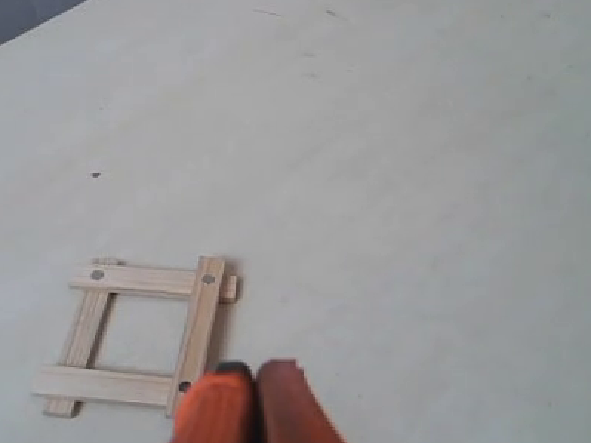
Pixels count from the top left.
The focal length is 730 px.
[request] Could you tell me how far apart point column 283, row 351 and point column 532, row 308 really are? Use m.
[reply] Approx. 0.161 meters
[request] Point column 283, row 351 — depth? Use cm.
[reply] Approx. 46.1 centimeters
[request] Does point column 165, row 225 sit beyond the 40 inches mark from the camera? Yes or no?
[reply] No
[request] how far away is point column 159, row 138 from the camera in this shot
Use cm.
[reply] Approx. 57.5 centimeters
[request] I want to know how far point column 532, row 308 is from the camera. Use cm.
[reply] Approx. 47.9 centimeters
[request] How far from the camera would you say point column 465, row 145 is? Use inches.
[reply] Approx. 22.3 inches
